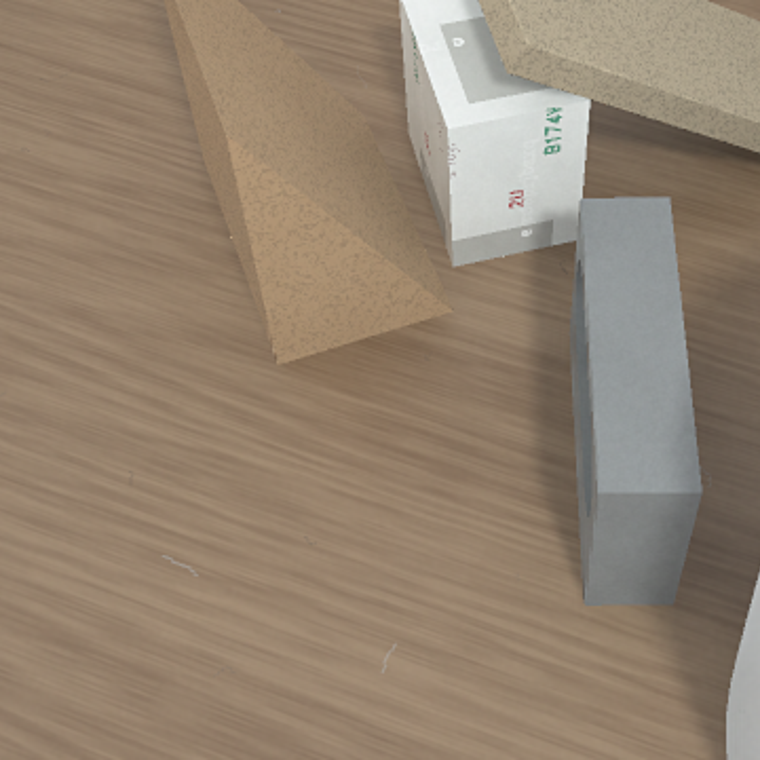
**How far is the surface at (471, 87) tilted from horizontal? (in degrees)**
0 deg

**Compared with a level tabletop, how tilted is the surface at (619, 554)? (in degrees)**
90 deg

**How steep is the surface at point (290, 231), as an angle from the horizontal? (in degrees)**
90 deg

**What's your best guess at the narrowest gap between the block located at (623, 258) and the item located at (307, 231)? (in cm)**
3 cm

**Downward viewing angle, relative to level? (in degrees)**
56 deg

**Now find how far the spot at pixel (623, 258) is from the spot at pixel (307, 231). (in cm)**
8 cm

